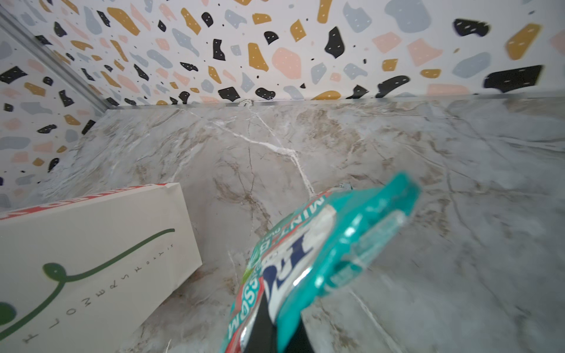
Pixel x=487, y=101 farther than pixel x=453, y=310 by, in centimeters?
About 10.1cm further away.
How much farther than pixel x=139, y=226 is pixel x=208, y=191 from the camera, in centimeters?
Just about 13.7cm.
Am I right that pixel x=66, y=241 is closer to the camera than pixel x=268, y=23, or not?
Yep.
